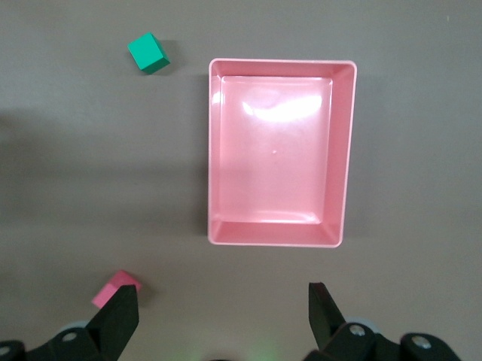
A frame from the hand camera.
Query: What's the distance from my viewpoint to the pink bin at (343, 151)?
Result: Around 51.9 cm.
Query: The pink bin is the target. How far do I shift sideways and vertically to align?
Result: 19.3 cm to the right, 7.2 cm up.
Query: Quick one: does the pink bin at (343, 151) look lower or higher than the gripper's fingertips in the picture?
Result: Higher.
